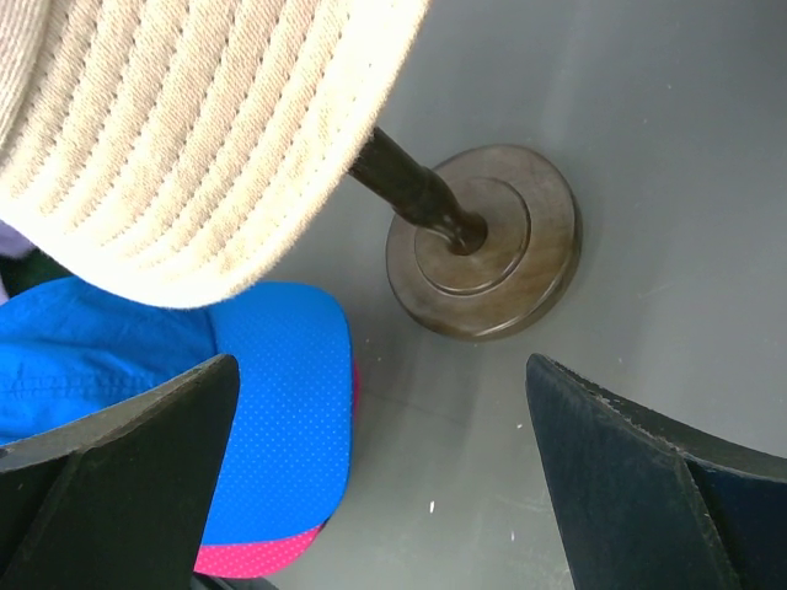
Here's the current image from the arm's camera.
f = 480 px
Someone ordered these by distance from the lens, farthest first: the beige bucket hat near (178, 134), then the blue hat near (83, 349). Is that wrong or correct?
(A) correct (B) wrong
B
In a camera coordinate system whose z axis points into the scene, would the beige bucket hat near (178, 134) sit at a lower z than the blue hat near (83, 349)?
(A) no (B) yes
B
